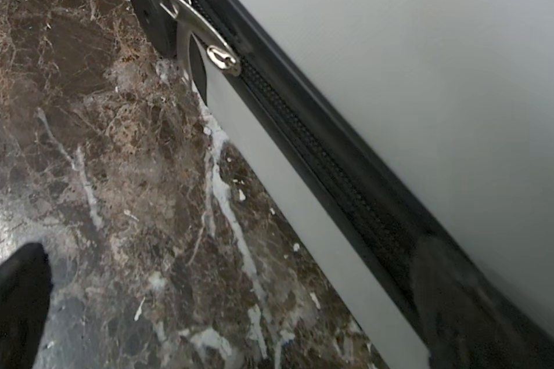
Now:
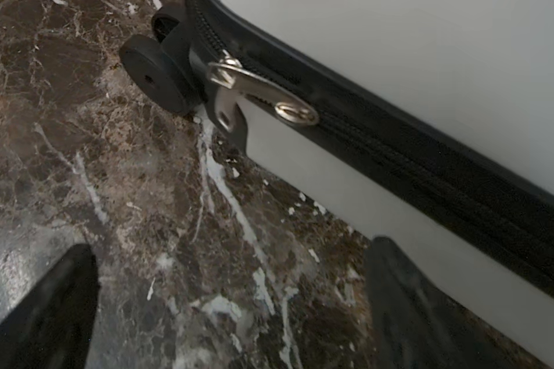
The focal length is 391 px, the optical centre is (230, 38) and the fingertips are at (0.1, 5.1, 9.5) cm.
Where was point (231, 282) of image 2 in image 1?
[225, 316]
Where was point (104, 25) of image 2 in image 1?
[121, 12]
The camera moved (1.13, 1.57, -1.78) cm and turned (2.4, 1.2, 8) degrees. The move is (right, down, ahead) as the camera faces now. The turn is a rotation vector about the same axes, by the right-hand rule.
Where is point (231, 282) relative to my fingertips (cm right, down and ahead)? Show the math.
In image 1: (225, 316)
Lens distortion: small
Without the rotation = (225, 316) rotated by (-2.4, -1.2, -8) degrees = (258, 340)
Disparity in y = 340 - 282 = 58 px
Pixels from centre = 340 - 38 = 302 px
Depth = (focal length * move down - pixels from centre * move ahead) / disparity = (391 * 1.57 - 302 * (-1.78)) / 58 = (613.87 - (-537.56)) / 58 = 1151.43 / 58 = 19.9 cm
Right of the camera: about 0.1 cm
Down from the camera: about 11.7 cm
Offset = (right, down, depth) - fingertips = (0.1, 11.7, 19.9) - (0.1, 5.1, 9.5) = (0.0, 6.6, 10.4) cm
Would closing now pinch that exact spot? no
